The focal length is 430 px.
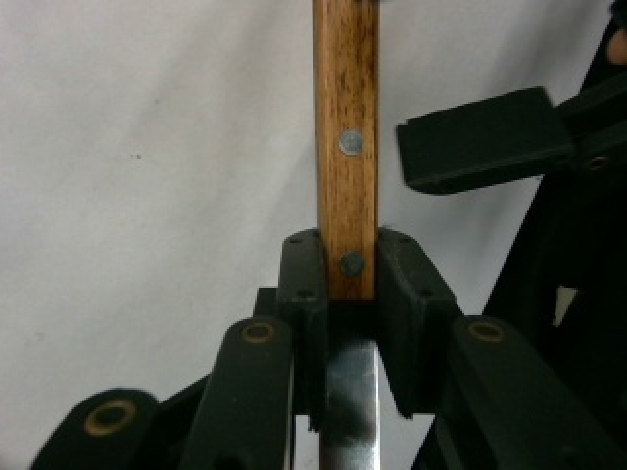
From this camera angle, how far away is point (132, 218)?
14.7 cm

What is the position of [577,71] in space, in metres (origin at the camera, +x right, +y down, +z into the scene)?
(0.113, -0.070, 0.181)

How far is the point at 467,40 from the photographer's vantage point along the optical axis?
0.174m

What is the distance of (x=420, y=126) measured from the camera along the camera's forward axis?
0.398 feet

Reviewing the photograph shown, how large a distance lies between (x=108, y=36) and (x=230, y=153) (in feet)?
0.198

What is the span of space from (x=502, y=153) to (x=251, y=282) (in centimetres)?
9.0

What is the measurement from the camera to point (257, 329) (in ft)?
0.225

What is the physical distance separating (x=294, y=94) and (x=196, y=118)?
0.037 m

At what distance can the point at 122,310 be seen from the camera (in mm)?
144

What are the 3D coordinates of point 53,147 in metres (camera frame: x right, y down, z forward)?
(-0.089, -0.030, 0.145)

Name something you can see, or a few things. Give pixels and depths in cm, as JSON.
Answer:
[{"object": "knife", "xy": [345, 145], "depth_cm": 8.4}]

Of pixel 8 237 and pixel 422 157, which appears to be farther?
pixel 8 237

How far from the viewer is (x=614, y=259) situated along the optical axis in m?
0.218

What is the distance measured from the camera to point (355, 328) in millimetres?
87

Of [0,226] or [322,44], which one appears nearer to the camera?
[322,44]

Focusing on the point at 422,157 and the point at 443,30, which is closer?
the point at 422,157

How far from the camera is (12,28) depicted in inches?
5.76

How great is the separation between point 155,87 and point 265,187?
0.175ft
